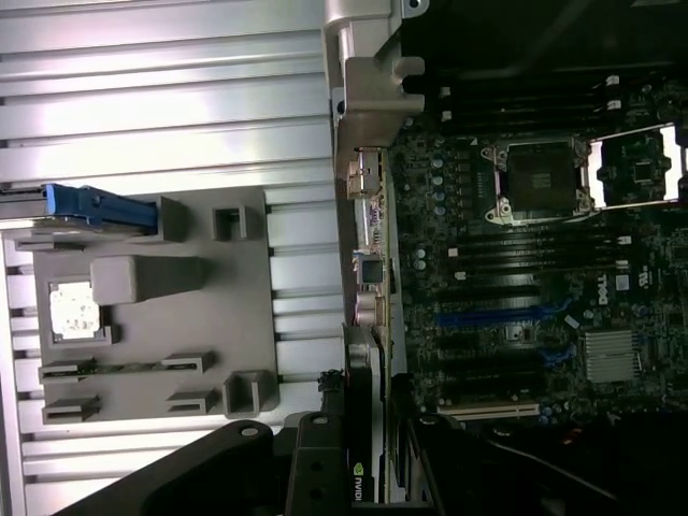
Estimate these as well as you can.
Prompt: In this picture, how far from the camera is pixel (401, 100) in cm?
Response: 12.6

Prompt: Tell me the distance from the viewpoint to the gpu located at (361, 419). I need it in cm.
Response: 13.9

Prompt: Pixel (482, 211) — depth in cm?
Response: 37.1

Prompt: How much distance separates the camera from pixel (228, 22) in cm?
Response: 38.9

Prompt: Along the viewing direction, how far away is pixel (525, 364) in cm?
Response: 37.3

